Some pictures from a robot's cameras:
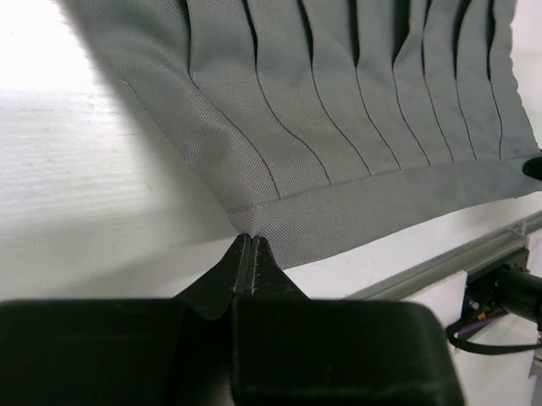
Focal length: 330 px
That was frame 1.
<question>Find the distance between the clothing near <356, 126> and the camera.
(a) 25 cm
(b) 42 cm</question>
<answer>(a)</answer>
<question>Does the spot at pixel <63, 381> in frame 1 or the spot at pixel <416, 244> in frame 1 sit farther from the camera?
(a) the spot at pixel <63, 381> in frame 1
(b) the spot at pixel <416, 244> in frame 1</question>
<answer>(b)</answer>
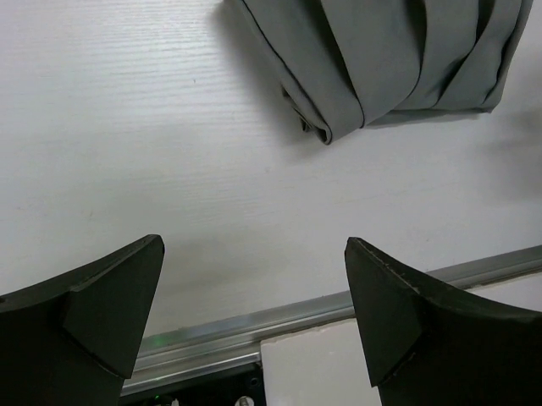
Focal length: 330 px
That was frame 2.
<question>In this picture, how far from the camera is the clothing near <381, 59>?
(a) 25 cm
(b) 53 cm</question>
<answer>(a)</answer>
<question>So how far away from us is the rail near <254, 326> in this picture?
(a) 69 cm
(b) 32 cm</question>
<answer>(b)</answer>
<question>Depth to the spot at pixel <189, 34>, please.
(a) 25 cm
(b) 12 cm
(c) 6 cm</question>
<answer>(a)</answer>
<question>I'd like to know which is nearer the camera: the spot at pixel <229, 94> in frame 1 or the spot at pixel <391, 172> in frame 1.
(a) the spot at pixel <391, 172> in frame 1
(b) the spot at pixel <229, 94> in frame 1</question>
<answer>(b)</answer>
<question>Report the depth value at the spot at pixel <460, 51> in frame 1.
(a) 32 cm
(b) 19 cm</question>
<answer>(a)</answer>
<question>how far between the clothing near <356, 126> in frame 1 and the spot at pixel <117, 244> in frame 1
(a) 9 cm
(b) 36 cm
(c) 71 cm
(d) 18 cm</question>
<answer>(d)</answer>
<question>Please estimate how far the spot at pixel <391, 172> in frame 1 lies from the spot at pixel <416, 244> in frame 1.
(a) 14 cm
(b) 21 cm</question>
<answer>(a)</answer>
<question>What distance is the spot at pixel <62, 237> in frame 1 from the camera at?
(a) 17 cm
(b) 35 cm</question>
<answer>(a)</answer>
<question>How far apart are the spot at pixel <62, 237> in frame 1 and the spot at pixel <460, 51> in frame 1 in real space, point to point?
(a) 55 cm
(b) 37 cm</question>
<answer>(b)</answer>
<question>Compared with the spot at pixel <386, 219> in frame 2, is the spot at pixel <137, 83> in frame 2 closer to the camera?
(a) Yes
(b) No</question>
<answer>(a)</answer>
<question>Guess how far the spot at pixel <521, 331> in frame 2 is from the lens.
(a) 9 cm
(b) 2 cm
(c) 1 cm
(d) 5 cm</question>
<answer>(d)</answer>
